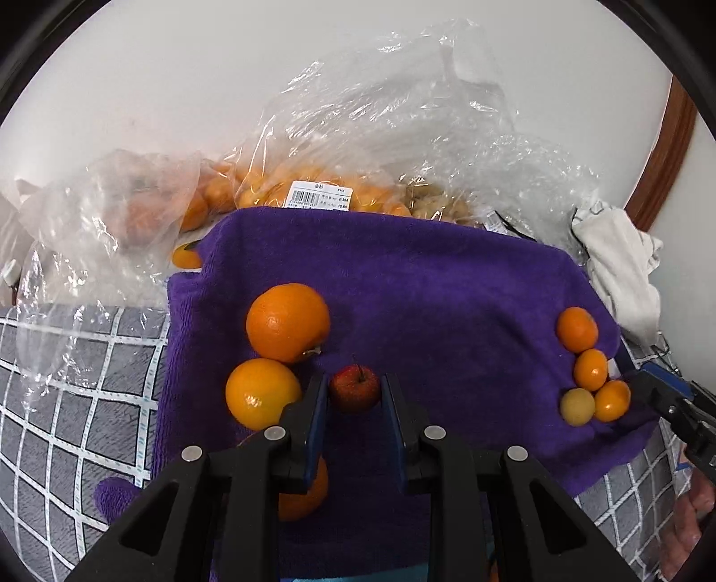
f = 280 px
Tell me how wide the orange at [289, 320] is. Use cm.
I'd estimate 4.1 centimetres.
Compare the orange at [289, 320] with the purple towel: which one is closer to the camera?
The orange, it seems.
The small red apple — depth? Use cm.
11.2 centimetres.
